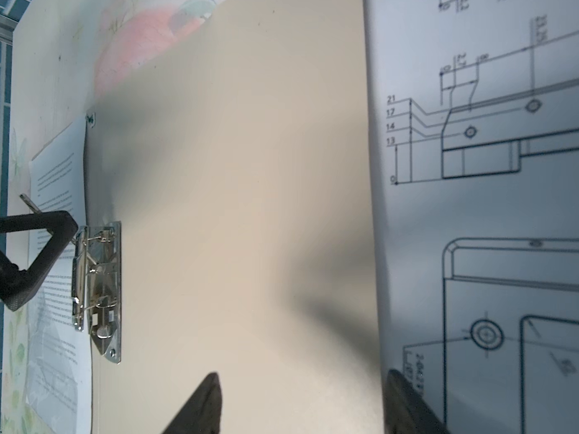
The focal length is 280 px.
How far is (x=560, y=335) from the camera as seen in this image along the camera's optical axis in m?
0.072

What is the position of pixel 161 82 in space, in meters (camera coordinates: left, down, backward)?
(0.088, -0.086, -0.199)

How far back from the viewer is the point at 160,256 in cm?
18.6

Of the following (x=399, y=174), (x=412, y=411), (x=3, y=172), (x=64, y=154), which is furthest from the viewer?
(x=3, y=172)

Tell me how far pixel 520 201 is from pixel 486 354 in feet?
0.143

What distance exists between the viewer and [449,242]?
0.089m

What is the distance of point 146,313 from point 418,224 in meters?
0.184

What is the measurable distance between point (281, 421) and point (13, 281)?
0.189 meters

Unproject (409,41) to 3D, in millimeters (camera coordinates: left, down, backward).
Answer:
(-43, -58, -100)

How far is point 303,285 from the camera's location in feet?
0.388

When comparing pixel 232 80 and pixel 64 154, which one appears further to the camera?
pixel 64 154

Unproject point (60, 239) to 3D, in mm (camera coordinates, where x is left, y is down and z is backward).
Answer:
(146, 14, -183)

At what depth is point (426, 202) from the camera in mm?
94

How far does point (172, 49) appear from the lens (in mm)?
192

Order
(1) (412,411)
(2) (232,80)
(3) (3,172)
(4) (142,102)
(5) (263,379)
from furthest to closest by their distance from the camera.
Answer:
1. (3) (3,172)
2. (4) (142,102)
3. (2) (232,80)
4. (5) (263,379)
5. (1) (412,411)

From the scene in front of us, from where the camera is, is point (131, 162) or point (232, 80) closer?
point (232, 80)

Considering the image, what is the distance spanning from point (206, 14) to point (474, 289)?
192 mm

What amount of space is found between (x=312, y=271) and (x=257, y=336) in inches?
1.68

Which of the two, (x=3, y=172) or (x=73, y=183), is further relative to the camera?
(x=3, y=172)

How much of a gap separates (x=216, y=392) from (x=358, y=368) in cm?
5.1

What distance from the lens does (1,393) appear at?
53.4cm

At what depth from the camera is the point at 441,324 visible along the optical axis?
8.9cm

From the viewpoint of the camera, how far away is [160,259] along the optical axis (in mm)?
186
